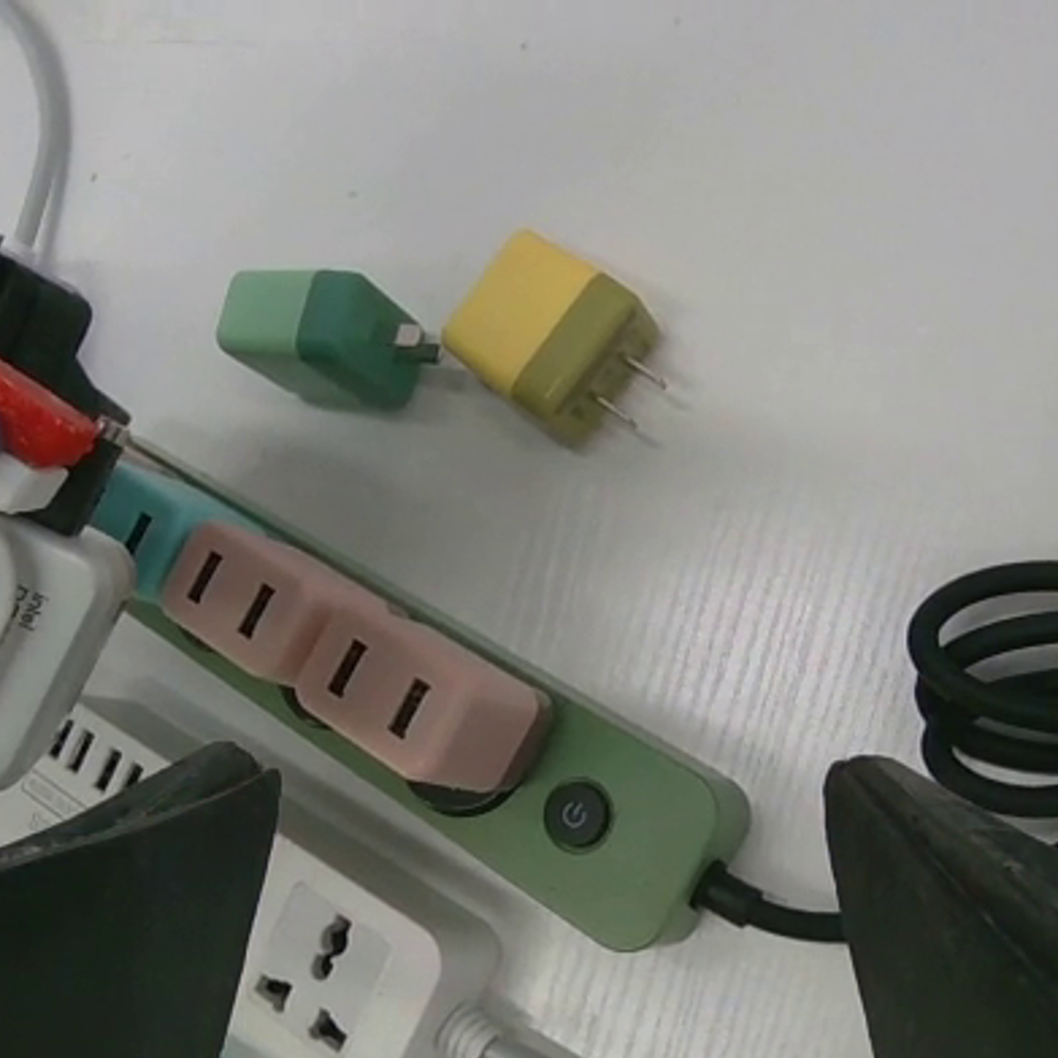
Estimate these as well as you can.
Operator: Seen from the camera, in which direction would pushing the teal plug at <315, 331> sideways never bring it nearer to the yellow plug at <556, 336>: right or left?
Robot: left
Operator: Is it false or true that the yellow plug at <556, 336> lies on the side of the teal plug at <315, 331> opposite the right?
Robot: false
